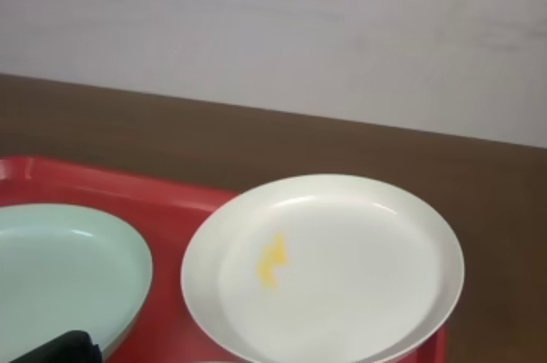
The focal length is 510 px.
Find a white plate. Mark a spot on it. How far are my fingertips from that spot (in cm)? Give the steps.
Where the fingertips would meet: pixel (337, 359), depth ~ 9.5 cm
White plate: pixel (323, 268), depth ~ 35.9 cm
Ahead = object depth - fingertip depth = 35.9 - 9.5 = 26.4 cm
Right of the fingertips ~ -1.0 cm
Down from the fingertips ~ 3.2 cm
Total distance = sqrt(ahead**2 + right**2 + down**2) = sqrt(26.4**2 + (-1.0)**2 + 3.2**2) = 26.6 cm
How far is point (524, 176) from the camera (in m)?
0.54
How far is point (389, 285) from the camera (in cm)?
34.6
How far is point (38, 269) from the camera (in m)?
0.35
